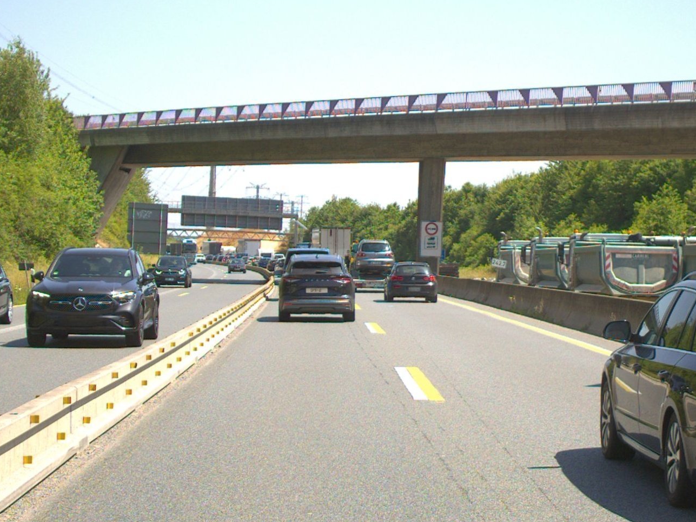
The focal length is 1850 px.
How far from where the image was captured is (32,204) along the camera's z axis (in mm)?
70788

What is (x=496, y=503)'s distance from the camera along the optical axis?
11595 millimetres

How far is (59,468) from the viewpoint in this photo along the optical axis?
12239mm

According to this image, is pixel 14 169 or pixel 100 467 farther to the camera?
pixel 14 169

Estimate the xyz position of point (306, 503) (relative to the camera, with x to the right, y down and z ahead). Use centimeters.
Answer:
(-26, 149, 1142)

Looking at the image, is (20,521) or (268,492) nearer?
(20,521)

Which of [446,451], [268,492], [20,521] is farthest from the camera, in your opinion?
[446,451]

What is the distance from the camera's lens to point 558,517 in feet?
35.7

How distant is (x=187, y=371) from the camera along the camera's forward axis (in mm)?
22470

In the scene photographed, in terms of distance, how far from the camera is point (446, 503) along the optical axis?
453 inches

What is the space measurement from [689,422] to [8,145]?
65271 millimetres

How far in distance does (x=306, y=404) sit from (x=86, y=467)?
19.4 ft

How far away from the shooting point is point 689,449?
11.3 meters

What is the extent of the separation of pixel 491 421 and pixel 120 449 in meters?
4.14

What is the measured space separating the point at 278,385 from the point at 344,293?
21.8 meters

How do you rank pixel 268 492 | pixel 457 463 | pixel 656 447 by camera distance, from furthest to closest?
1. pixel 457 463
2. pixel 656 447
3. pixel 268 492

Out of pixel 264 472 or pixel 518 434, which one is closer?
pixel 264 472

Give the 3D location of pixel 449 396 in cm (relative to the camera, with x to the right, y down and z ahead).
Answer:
(111, 148, 2024)

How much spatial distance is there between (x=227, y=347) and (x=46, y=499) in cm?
1796

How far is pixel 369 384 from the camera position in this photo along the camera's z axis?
22056 millimetres

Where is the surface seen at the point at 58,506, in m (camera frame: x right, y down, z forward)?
(-1.76, 1.48, 11.25)

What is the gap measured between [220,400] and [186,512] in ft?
27.7

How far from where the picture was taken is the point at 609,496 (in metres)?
11.9
